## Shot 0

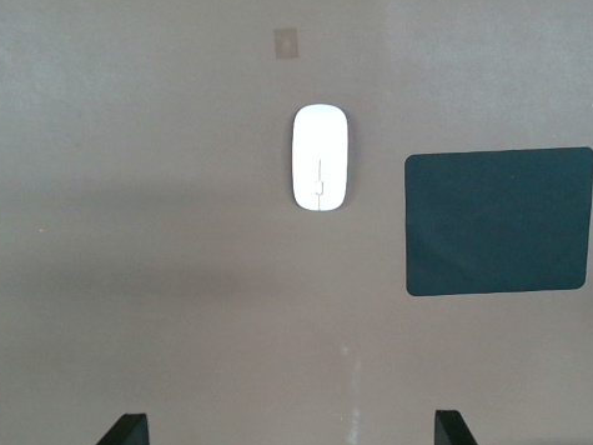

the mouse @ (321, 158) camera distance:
514 mm
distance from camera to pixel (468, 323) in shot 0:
555 mm
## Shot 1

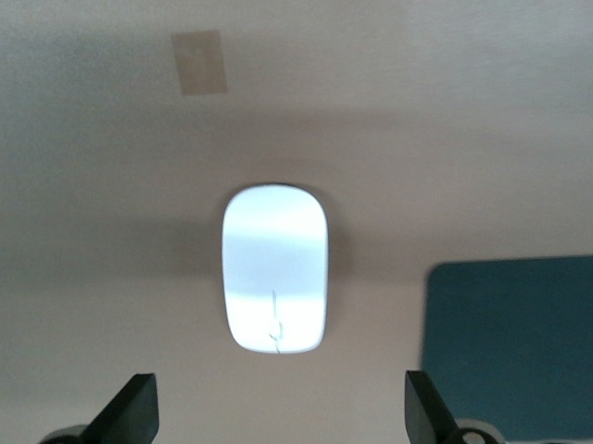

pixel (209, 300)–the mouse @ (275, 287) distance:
51 mm
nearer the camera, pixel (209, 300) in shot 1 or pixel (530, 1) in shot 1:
Pixel (530, 1) in shot 1
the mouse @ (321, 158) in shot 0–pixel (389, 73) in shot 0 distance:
115 mm
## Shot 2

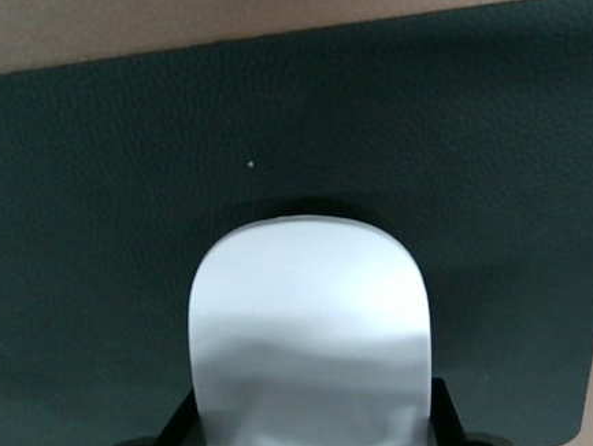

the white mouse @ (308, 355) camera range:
128 mm
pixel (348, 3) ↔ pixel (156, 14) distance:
39 mm
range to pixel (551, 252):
138 mm
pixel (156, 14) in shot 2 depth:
111 mm
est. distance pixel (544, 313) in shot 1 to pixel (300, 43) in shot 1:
227 mm
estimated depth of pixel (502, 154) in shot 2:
123 mm
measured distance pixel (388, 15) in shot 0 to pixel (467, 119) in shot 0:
135 mm
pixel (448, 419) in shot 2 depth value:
130 mm
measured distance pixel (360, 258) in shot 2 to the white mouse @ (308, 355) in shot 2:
27 mm
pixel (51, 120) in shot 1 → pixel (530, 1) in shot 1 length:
253 mm
